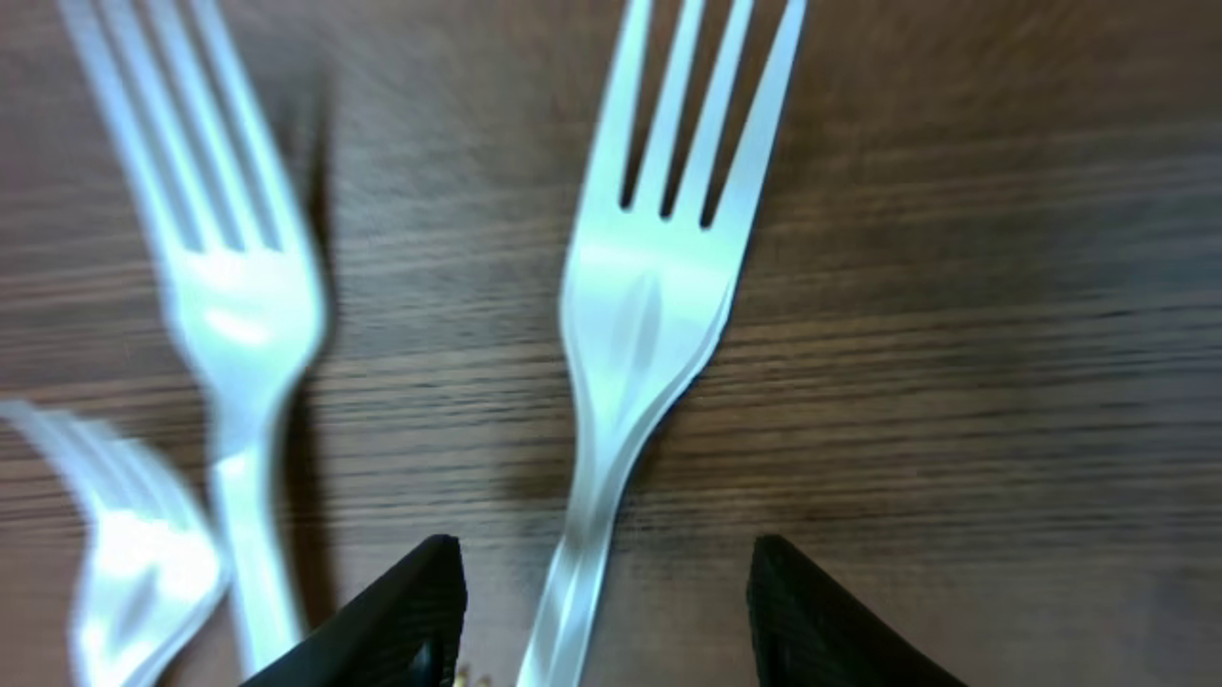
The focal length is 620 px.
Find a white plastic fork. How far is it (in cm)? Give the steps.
Pixel: (652, 268)
Opposite edges: (562, 319), (711, 355)
Size in the image = sqrt((711 - 562)^2 + (355 - 319)^2) = 153 px
Physical size: about 2.5 cm
Depth = focal length * physical size / size in the image = 620 * 2.5 / 153 = 10.1 cm
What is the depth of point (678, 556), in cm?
11.1
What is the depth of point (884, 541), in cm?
10.7
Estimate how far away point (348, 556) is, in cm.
11.8
